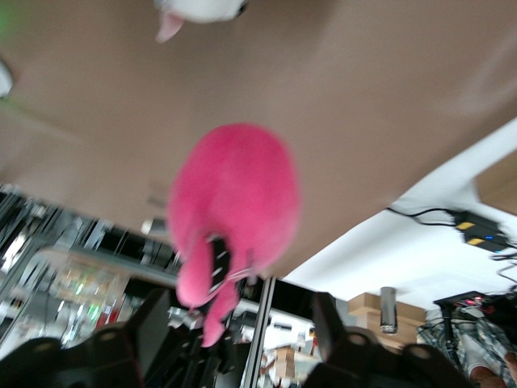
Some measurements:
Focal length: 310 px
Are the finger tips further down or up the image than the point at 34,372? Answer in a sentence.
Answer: In the image, the finger tips appear further up.
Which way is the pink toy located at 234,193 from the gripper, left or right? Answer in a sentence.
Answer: To bring the tool in line with the pink toy located at 234,193, nudge it left.
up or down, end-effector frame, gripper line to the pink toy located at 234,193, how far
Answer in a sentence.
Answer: The up/down offset of the pink toy located at 234,193 from the tool axis, in the tool frame, is 2.0 inches up.
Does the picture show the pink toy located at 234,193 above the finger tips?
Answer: Yes.
